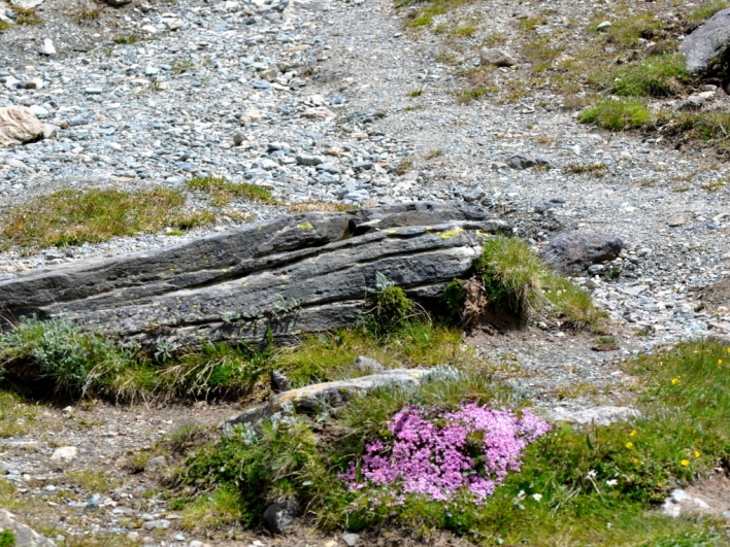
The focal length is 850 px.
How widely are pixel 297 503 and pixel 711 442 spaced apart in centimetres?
366

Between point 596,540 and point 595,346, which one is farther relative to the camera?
point 595,346

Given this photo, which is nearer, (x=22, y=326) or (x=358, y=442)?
(x=358, y=442)

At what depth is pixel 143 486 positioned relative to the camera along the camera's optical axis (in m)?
8.18

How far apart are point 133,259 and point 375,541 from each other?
575 cm

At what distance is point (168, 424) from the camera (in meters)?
9.52

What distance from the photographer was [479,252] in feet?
36.2

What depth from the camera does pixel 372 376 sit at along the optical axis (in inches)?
332

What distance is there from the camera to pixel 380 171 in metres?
18.9

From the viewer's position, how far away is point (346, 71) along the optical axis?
955 inches

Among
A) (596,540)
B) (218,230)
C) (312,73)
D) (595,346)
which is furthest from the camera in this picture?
(312,73)

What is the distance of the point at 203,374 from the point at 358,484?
3.41m

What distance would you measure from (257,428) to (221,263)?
11.6 ft

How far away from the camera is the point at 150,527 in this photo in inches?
292

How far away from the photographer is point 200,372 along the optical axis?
32.9 feet

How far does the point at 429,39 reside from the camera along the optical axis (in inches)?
1001

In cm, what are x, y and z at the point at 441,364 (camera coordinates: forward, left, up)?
(968, -87, -103)

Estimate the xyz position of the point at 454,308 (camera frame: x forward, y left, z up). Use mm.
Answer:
(10732, -1126, -442)

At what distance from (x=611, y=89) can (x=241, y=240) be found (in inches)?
509

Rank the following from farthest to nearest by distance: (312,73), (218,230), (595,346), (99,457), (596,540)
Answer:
(312,73) > (218,230) > (595,346) > (99,457) > (596,540)

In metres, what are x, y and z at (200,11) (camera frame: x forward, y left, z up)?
(29.07, 5.59, 8.91)

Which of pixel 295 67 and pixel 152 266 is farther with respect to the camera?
pixel 295 67

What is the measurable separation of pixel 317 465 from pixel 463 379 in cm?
164
